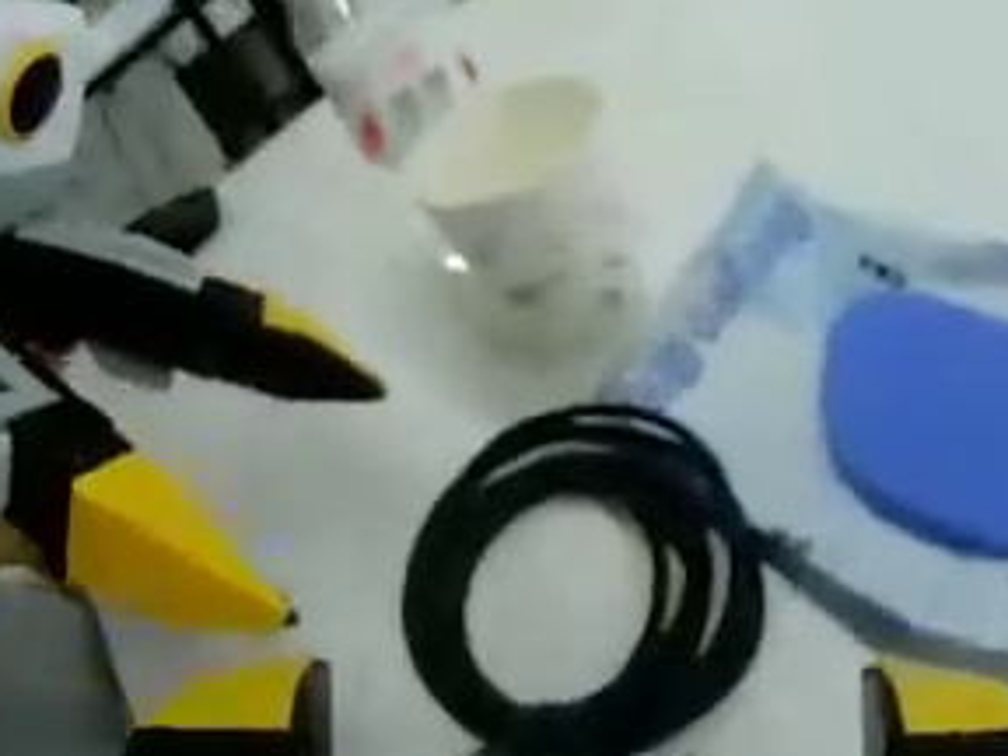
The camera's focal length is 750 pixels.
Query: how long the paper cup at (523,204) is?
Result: My estimate is 0.094 m.
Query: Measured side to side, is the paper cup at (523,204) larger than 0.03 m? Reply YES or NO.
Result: YES.
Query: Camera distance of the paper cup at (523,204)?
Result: Roughly 0.210 m.
